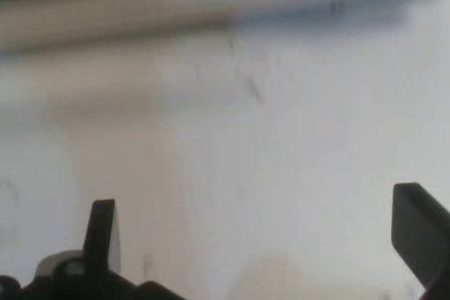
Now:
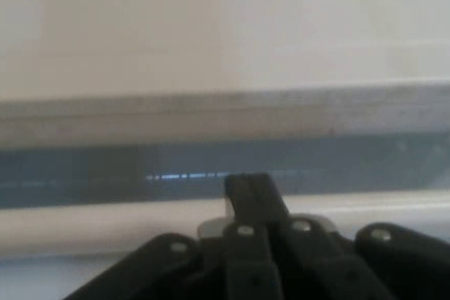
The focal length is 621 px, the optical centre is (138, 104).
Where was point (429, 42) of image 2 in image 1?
out of view
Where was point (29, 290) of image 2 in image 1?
[7, 79]
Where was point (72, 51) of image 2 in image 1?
out of view
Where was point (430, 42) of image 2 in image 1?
out of view
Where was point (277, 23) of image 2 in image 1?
out of view
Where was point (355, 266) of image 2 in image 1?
on the gripper
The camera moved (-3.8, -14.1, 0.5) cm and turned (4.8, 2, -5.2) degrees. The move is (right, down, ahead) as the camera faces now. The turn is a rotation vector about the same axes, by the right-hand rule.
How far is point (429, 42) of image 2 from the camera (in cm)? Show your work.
Same point in image 1: out of view, so can't triangulate
Estimated depth ≈ 28.0 cm
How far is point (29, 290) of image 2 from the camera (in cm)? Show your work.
Same point in image 1: (7, 79)
Lens distortion: small
Corrected for the turn = (7, 79) rotated by (-4.8, -2, 5.2) degrees = (-15, 118)
Disparity in y = 118 - 290 = -172 px
Pixels from centre = 118 - 104 = 14 px
Depth = (focal length × move down - pixels from centre × move ahead) / disparity = (621 × (-14.1) - 14 × 0.5) / (-172) = (-8756.1 - 7) / (-172) = -8763.1 / (-172) = 50.9 cm
